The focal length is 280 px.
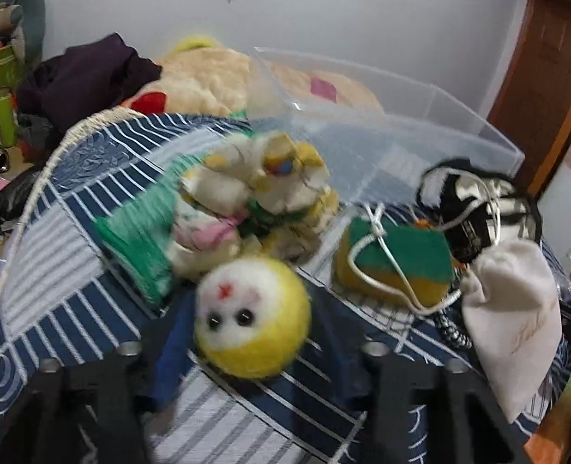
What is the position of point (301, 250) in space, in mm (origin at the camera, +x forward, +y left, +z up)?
(154, -9, -10)

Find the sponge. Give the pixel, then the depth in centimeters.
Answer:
(422, 254), 13.9 centimeters

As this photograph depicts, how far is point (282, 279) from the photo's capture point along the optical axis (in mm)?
101

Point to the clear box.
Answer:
(415, 119)

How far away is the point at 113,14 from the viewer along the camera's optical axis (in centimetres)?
90.3

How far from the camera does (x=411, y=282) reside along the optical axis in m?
0.135

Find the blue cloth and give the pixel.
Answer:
(78, 304)

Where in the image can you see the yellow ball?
(252,316)

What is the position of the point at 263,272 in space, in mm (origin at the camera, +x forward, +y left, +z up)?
(101, 8, -15)

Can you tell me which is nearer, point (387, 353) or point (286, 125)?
point (387, 353)

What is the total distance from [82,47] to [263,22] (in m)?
1.012

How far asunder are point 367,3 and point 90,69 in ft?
4.836

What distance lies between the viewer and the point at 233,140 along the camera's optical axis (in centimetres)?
10.2

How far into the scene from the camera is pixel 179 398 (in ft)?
0.323

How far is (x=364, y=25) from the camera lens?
124.9 cm

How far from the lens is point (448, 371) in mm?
67

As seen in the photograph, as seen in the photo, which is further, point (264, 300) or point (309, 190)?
point (309, 190)

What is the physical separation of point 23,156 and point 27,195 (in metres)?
0.299

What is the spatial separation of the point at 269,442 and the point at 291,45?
1609 mm

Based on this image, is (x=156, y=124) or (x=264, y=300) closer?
(x=264, y=300)

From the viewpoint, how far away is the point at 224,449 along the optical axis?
3.45 inches
